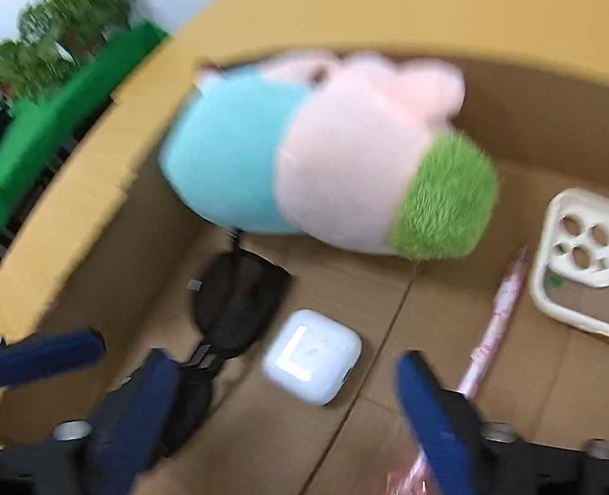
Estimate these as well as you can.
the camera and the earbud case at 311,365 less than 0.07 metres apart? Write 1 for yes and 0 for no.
0
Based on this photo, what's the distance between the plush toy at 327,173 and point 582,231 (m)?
0.141
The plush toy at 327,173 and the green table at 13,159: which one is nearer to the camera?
plush toy
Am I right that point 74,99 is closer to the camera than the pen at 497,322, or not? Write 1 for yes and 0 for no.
0
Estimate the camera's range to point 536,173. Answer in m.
0.199
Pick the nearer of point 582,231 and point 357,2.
point 582,231
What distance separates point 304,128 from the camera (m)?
0.166
